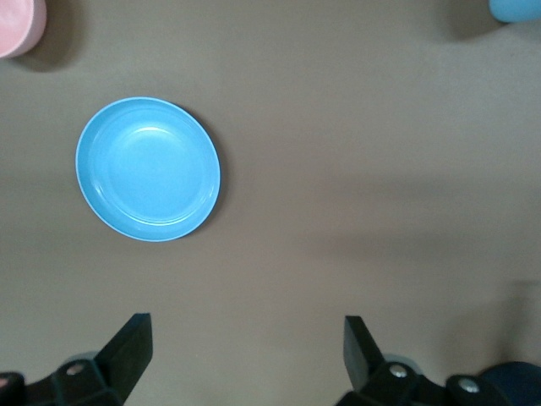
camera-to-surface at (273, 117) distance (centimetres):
44.0
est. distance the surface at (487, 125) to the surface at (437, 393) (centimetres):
44.1
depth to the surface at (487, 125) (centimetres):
43.4
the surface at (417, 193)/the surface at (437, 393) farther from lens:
surface at (417, 193)
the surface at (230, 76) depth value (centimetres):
42.8
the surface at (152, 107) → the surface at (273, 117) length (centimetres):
16.0
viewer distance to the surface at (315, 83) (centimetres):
42.7
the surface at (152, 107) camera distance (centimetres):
43.0
